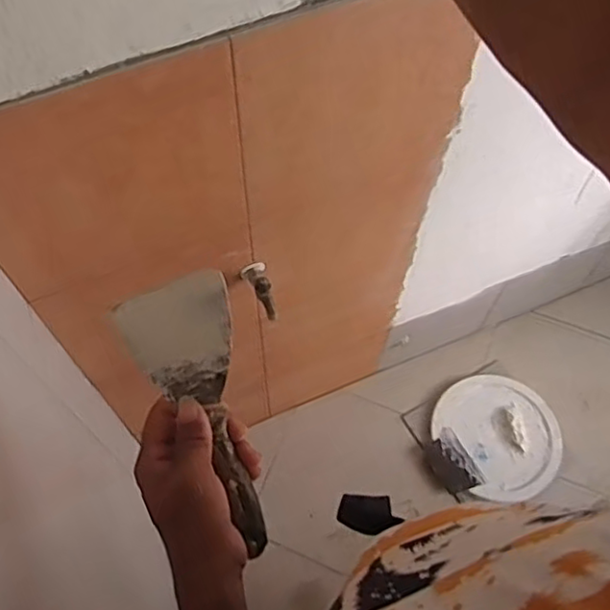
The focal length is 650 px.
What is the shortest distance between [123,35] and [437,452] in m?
1.411

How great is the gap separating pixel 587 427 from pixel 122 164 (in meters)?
1.541

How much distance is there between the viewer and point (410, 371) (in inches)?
71.16

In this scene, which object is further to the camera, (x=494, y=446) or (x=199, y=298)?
(x=494, y=446)

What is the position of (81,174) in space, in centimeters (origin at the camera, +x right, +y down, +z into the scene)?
(-23.3, -13.6, 66.0)

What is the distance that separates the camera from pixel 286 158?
0.815 m

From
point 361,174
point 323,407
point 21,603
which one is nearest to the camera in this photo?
point 21,603

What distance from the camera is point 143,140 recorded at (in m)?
0.663

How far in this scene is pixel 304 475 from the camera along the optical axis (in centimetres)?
165.8

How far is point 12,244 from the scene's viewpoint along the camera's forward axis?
2.351 ft

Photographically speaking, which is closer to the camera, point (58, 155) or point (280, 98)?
point (58, 155)

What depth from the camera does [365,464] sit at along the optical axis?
169.4cm

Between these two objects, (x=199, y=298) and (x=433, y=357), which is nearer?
(x=199, y=298)

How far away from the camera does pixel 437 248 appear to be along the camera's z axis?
1.589 m

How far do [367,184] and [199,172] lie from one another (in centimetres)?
33.7

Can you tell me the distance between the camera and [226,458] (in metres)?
0.478

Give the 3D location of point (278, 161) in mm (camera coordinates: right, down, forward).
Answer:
(-34, -180, 813)

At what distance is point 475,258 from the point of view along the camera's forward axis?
5.161ft

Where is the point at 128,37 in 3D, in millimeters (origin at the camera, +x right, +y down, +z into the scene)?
(-157, -237, 563)

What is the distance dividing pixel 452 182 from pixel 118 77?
104.6 cm

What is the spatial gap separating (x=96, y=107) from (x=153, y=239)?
25.9cm

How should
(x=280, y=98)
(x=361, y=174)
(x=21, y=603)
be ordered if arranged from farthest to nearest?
(x=361, y=174), (x=280, y=98), (x=21, y=603)

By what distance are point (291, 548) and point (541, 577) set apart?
53.62 inches
